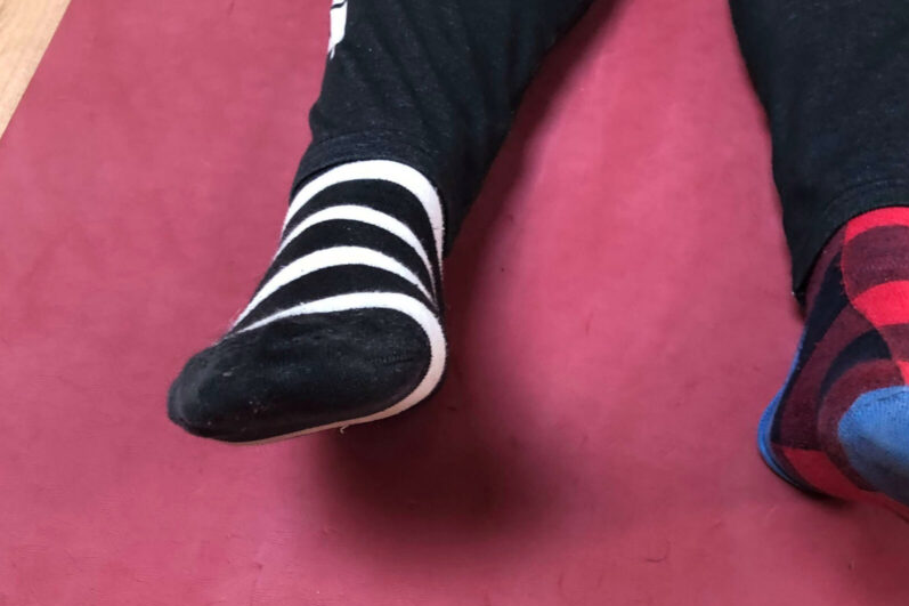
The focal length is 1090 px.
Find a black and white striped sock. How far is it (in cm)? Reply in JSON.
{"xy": [331, 315], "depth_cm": 36.6}
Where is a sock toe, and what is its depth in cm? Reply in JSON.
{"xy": [299, 374], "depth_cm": 34.2}
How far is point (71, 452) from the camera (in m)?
0.462
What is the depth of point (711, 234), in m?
0.506
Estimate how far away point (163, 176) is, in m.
0.505
